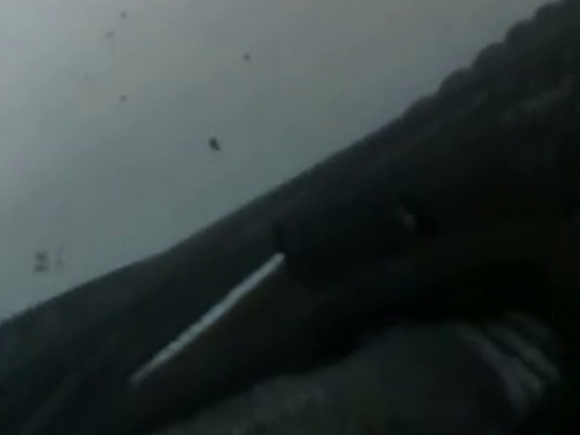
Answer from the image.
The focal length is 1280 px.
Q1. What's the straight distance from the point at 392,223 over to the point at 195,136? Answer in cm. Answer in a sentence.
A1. Taking depth into account, the point at 392,223 and the point at 195,136 are 5.7 centimetres apart.

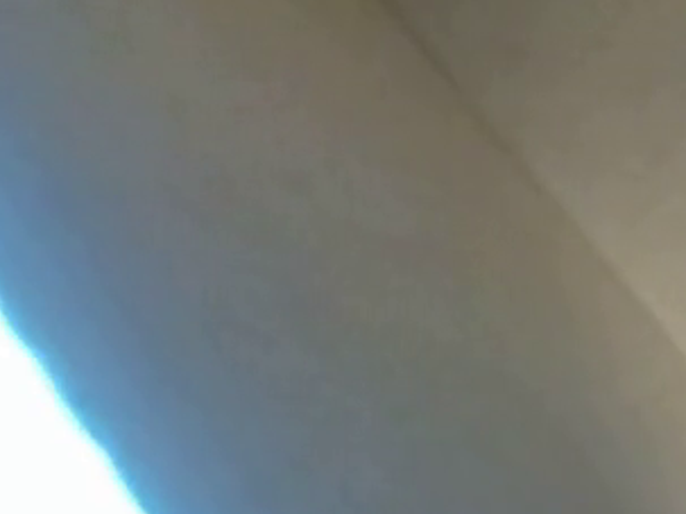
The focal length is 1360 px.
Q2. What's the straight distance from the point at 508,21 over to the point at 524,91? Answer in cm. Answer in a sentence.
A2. Taking depth into account, the point at 508,21 and the point at 524,91 are 1.0 centimetres apart.

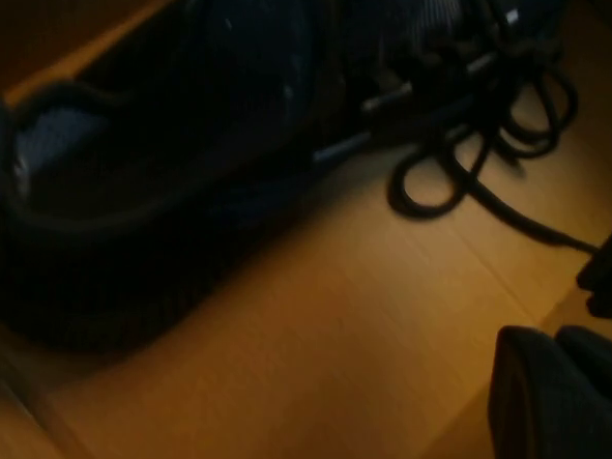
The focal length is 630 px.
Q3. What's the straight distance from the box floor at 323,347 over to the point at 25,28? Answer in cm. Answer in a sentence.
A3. Taking depth into account, the box floor at 323,347 and the point at 25,28 are 15.2 centimetres apart.

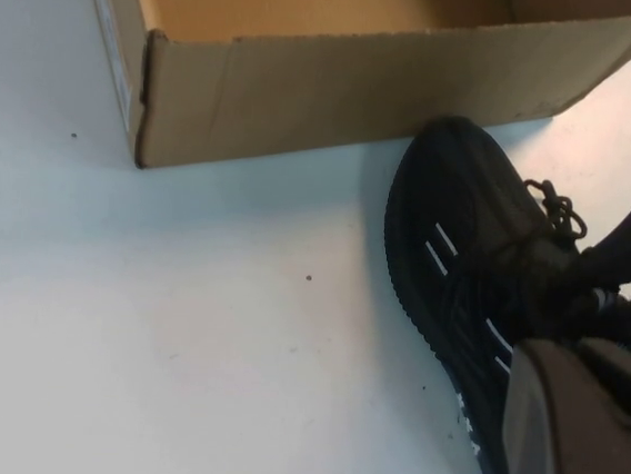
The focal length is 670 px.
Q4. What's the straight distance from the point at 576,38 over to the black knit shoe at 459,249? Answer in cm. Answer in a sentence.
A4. Taking depth into account, the point at 576,38 and the black knit shoe at 459,249 are 13.9 centimetres apart.

